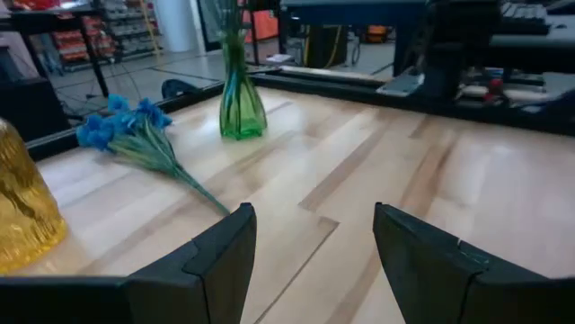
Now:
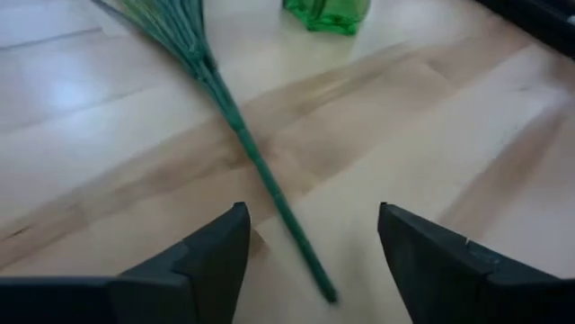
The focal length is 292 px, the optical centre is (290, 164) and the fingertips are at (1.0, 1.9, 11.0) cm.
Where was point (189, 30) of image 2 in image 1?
[167, 157]
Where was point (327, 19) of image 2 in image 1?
[246, 132]
